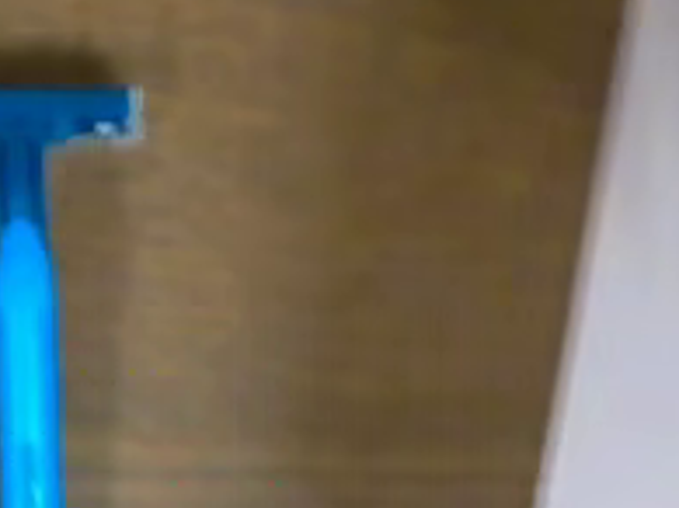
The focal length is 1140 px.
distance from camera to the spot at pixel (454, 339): 22.9 cm
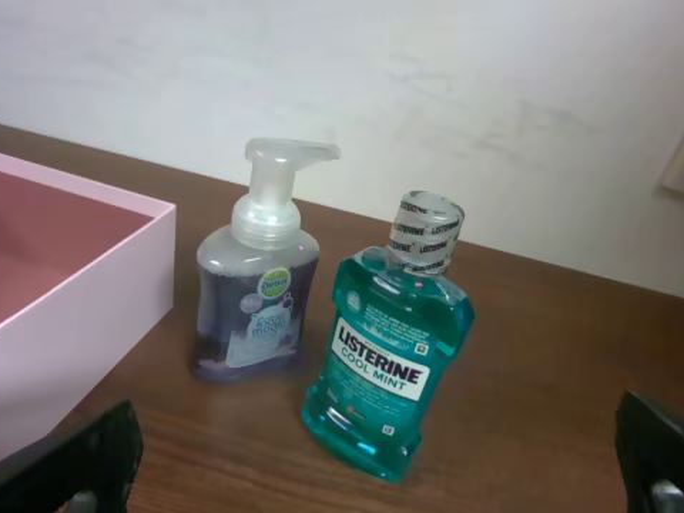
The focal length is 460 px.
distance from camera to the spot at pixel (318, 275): 47.5 cm
